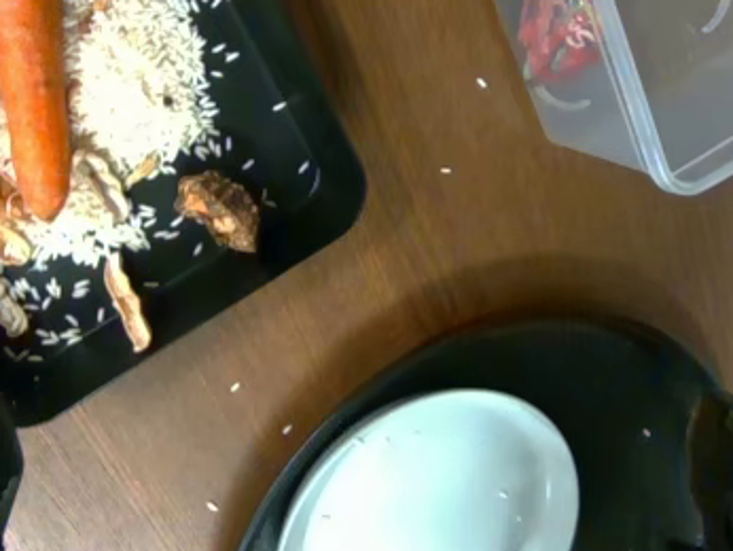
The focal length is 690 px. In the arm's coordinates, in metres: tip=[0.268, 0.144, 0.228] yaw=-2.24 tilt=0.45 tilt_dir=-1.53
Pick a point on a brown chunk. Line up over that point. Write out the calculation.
Brown chunk: at (217, 202)
Going straight down, the gripper lands at: (177, 178)
Gap right in the image ~ 0.015 m
Gap up in the image ~ -0.010 m
Image right, in the arm's axes = (cos(yaw), sin(yaw)) = (cos(-2.24), sin(-2.24)) = (-0.620, -0.784)
Image up, in the arm's axes = (-sin(yaw), cos(yaw)) = (0.784, -0.620)
Move = gap right * image right + gap up * image up = 0.015 * (-0.620, -0.784) + (-0.010) * (0.784, -0.620) = (-0.017, -0.006) m
New position = tip + move = (0.268, 0.144) + (-0.017, -0.006) = (0.251, 0.138) m
Distance to move = sqrt((-0.017)**2 + (-0.006)**2) = 0.018 m
Lined up before moving (within 0.02 m)? 0.018 < 0.02, so yes
